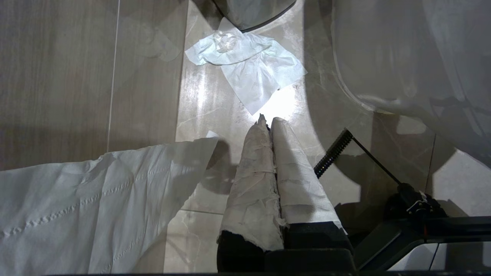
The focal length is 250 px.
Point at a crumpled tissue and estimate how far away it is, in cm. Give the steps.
Position in the image: (245, 64)
Opposite edges: (213, 33), (278, 89)
Span in pixels = sqrt((278 - 213)^2 + (89 - 33)^2) = 86 px
Physical span ≈ 19.5 cm
Distance = focal length * physical span / span in pixels = 250 * 19.5 / 86 = 56.7 cm
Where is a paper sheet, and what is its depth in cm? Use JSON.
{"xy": [95, 199], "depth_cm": 13.1}
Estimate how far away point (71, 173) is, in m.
0.11
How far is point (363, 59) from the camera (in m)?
0.49
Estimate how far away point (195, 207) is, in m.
0.60
